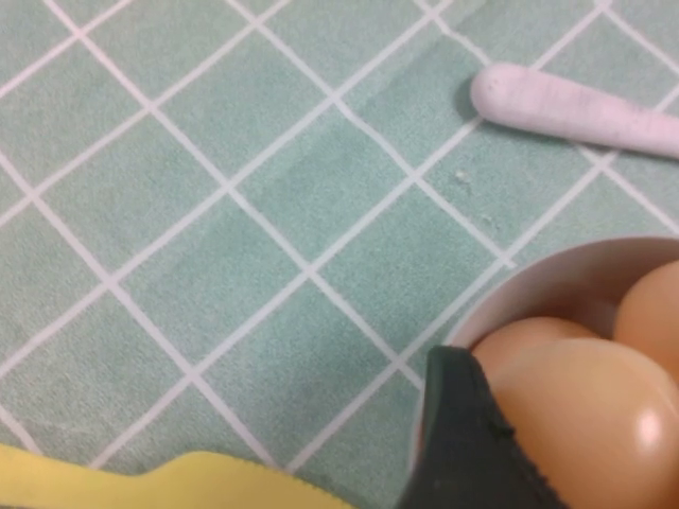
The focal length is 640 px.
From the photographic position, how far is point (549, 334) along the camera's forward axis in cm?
15.7

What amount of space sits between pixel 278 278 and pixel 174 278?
0.111 feet

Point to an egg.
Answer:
(579, 418)

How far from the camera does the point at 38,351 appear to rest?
0.20 metres

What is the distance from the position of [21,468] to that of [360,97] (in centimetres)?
15.9

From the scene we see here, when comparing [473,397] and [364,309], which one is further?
[364,309]

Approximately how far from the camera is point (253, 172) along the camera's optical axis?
0.22 m

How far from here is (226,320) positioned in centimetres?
20.5

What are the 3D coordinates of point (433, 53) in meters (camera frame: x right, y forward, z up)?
(0.033, 0.234, 0.075)

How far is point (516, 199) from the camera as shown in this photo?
21.5 centimetres

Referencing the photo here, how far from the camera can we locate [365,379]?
7.79 inches

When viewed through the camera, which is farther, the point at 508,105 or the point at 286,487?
the point at 508,105

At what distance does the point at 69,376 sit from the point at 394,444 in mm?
101

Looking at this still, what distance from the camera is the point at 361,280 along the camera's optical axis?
20.8cm

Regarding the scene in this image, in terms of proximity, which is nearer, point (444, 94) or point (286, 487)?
point (286, 487)

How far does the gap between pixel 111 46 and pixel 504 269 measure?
0.16 meters

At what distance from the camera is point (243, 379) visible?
0.653 ft

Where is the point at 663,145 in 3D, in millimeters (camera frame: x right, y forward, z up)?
(106, 215, 38)
